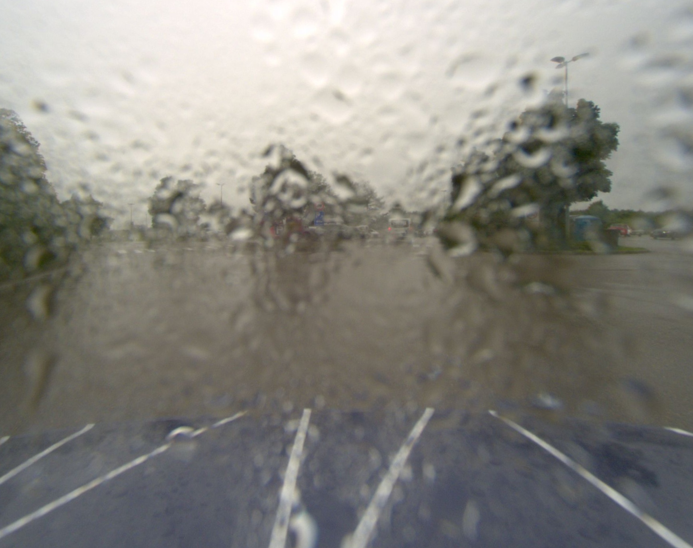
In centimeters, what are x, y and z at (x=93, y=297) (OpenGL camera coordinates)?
(-614, -57, -828)

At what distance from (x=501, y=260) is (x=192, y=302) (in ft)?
40.8

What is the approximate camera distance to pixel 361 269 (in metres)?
13.3

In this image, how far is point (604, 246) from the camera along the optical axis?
17381 mm

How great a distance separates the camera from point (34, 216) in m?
12.5

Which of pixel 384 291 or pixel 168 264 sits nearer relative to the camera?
pixel 384 291

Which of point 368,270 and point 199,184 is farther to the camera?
point 199,184

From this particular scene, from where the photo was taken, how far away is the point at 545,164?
657 inches

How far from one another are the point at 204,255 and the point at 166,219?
32.4 metres

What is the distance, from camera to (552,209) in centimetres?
1761

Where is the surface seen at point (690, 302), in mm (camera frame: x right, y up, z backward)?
(6602, -488, -7940)

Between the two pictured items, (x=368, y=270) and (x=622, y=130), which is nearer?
(x=368, y=270)

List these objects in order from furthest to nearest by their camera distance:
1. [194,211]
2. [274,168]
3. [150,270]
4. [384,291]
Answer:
[194,211] > [274,168] > [150,270] > [384,291]

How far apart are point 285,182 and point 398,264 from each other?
9.85 m

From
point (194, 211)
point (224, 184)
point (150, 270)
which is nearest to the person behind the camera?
point (150, 270)

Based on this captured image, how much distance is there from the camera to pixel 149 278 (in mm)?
11236

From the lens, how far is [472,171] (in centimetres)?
2849

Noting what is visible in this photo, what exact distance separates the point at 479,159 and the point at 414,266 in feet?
59.8

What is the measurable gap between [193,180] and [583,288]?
38044mm

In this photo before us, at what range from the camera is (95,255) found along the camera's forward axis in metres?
19.1

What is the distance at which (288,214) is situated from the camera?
21732 mm

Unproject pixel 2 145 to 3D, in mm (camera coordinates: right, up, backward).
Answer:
(-19080, 6996, -17380)

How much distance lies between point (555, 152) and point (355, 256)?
9.86 meters
